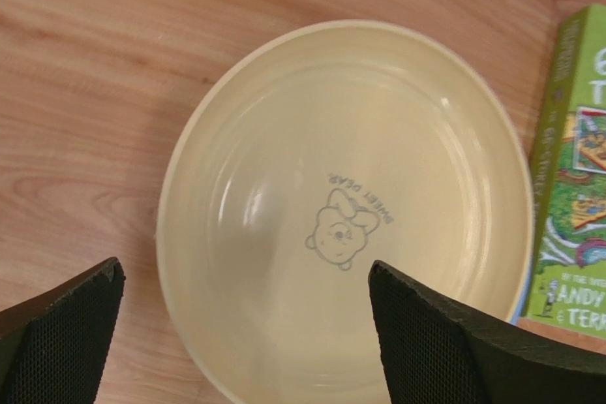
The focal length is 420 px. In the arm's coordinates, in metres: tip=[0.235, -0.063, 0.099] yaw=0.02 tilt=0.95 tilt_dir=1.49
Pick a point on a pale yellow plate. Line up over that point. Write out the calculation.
Pale yellow plate: at (265, 173)
Spot straight below the gripper: (227, 262)
Offset right in the picture: about 0.020 m
Offset up in the picture: about 0.047 m
Picture right, in the arm's axes = (cos(yaw), sin(yaw)) = (cos(0.02), sin(0.02)) = (1.000, 0.020)
Picture up, in the arm's axes = (-sin(yaw), cos(yaw)) = (-0.020, 1.000)
Move = offset right * picture right + offset up * picture up = 0.020 * (1.000, 0.020) + 0.047 * (-0.020, 1.000) = (0.019, 0.047) m
Goal = tip + move = (0.235, -0.063) + (0.019, 0.047) = (0.254, -0.016) m
Length of the move = sqrt(0.019^2 + 0.047^2) = 0.051 m
Lined up before the move (within 0.02 m)? 0.051 >= 0.02, so no
